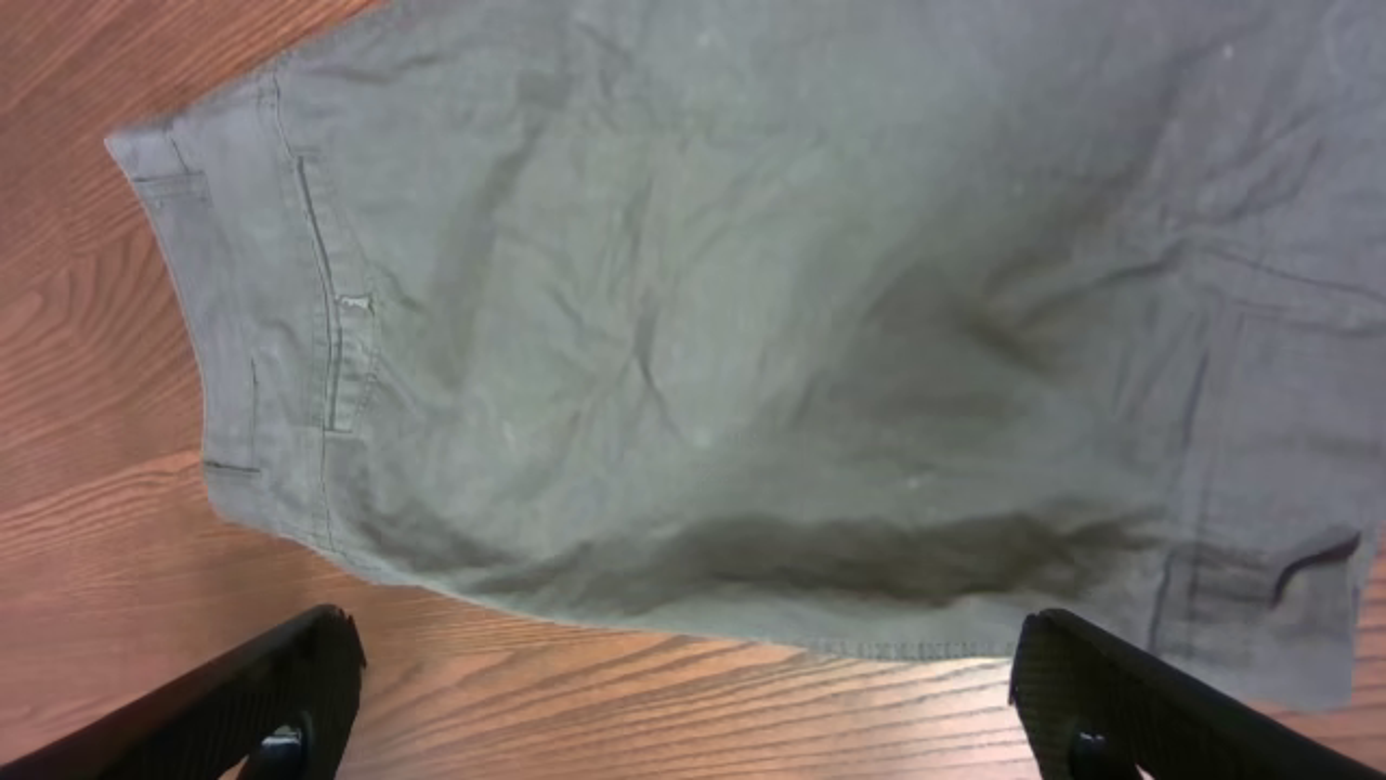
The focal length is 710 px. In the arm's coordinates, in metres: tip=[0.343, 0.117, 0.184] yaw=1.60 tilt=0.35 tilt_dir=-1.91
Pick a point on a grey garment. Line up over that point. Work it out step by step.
Grey garment: at (811, 323)
Spot straight below the gripper: (850, 336)
Error right in the image ~ -0.015 m
Error up in the image ~ 0.003 m
Image right, in the arm's axes = (cos(yaw), sin(yaw)) = (cos(1.60), sin(1.60)) = (-0.029, 1.000)
Image up, in the arm's axes = (-sin(yaw), cos(yaw)) = (-1.000, -0.029)
Move = error right * image right + error up * image up = -0.015 * (-0.029, 1.000) + 0.003 * (-1.000, -0.029) = (-0.003, -0.015) m
New position = tip + move = (0.343, 0.117) + (-0.003, -0.015) = (0.340, 0.102) m
Distance to move = sqrt((-0.003)**2 + (-0.015)**2) = 0.015 m
Lined up to begin with (within 0.02 m)? 0.015 < 0.02, so yes
